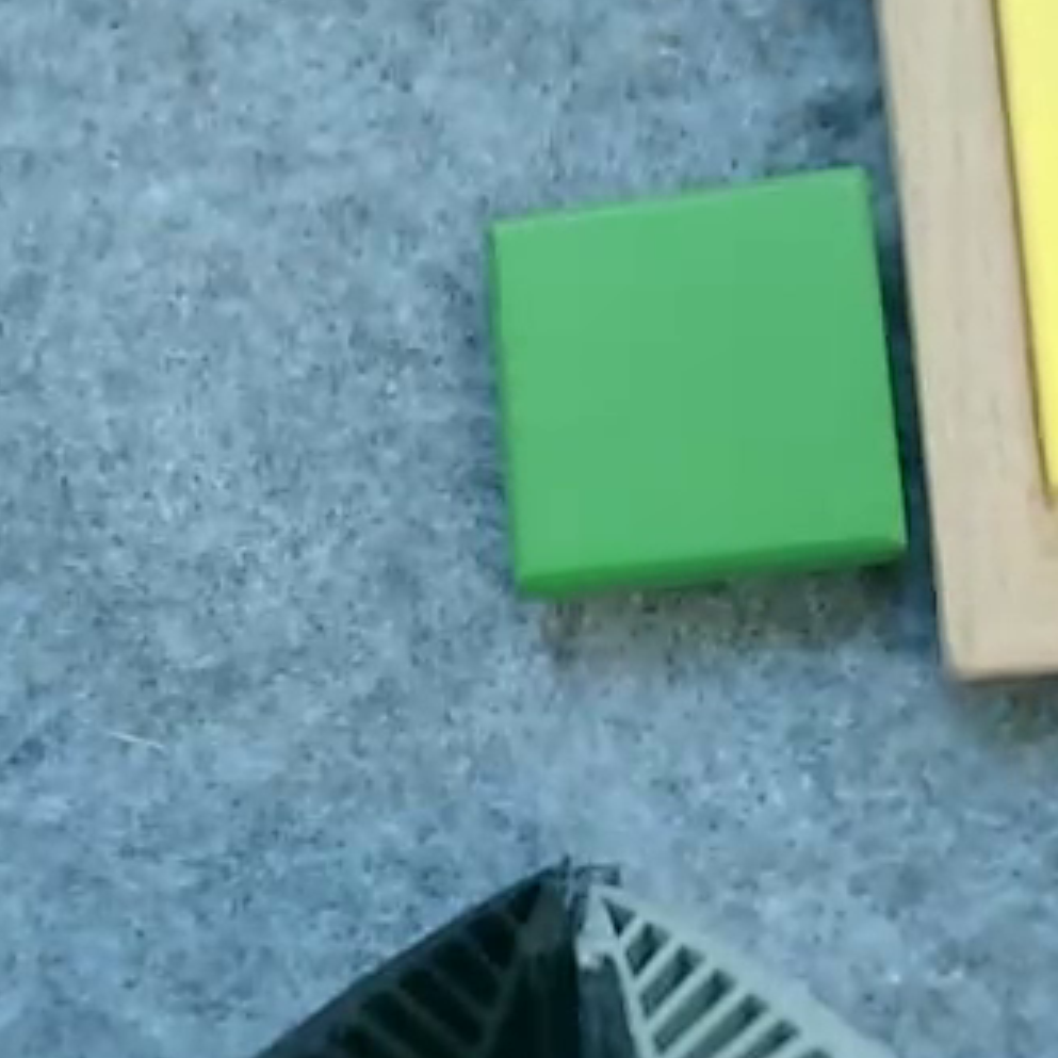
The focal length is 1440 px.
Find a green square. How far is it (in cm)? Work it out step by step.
Pixel: (695, 385)
Endpoints: (682, 193), (721, 577)
Size in the image = √((721 − 682)² + (577 − 193)²) = 386 px
Actual size ≈ 3.4 cm
Distance from the camera = focal length × actual size ÷ size in the image = 1440 × 3.4 ÷ 386 = 12.7 cm
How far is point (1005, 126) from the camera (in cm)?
12.3
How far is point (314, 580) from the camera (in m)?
0.14
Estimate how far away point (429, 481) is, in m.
0.14
